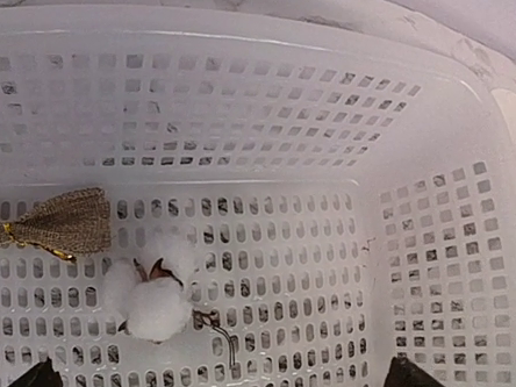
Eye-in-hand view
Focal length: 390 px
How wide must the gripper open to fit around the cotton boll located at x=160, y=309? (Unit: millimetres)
Around 27 mm.
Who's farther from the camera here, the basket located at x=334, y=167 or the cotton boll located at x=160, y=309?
The basket.
